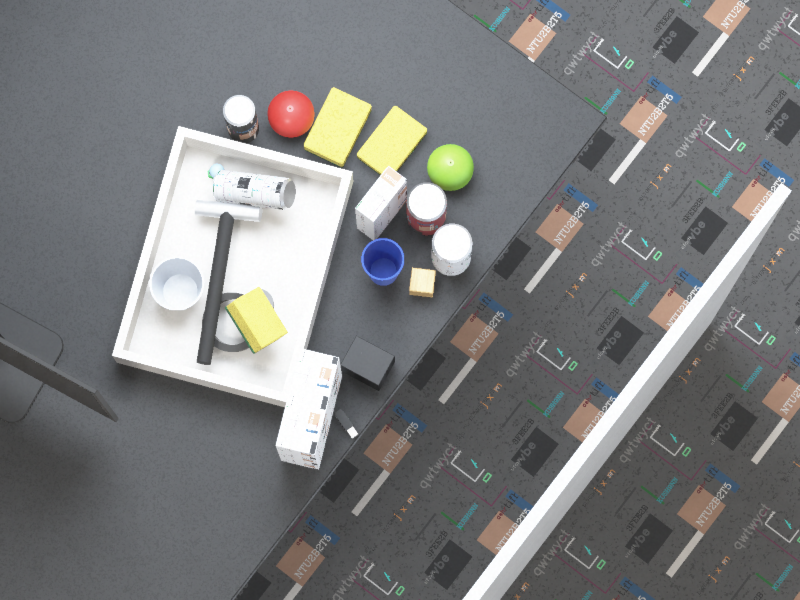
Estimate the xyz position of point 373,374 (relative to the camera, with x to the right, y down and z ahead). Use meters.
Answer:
(-0.043, 0.122, 4.740)

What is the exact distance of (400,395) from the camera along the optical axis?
576.0 cm

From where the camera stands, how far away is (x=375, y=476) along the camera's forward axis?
18.806 ft

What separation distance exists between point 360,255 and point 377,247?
7.6cm

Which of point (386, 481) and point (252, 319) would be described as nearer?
point (252, 319)

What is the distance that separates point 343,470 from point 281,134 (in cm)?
108.9

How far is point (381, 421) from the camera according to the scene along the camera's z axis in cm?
575.1

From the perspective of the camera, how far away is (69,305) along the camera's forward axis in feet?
15.849

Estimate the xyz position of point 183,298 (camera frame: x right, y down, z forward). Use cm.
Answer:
(-36.2, -0.3, 482.5)

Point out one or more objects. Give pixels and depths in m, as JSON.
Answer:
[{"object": "box", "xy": [367, 363], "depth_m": 4.744}, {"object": "can", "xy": [241, 119], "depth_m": 4.748}]

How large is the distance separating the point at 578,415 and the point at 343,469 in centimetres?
48.0

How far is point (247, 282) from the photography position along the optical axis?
15.857ft

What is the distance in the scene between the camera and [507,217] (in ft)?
15.925

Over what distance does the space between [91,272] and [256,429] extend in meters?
0.385

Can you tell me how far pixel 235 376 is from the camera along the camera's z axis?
15.766 ft

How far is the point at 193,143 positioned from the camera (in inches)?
190.61

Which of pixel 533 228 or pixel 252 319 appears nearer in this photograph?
pixel 252 319
